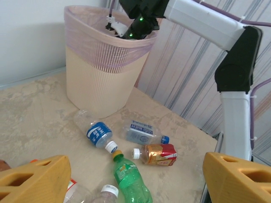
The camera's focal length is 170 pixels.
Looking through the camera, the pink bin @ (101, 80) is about 47.1 centimetres away.
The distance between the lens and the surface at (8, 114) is 49.2 centimetres.
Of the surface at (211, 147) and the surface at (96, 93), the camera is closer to the surface at (96, 93).
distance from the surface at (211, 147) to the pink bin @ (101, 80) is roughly 49.8 centimetres
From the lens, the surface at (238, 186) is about 6.1 centimetres away.
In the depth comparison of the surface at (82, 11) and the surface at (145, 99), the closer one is the surface at (82, 11).
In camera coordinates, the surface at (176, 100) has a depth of 80.6 centimetres.
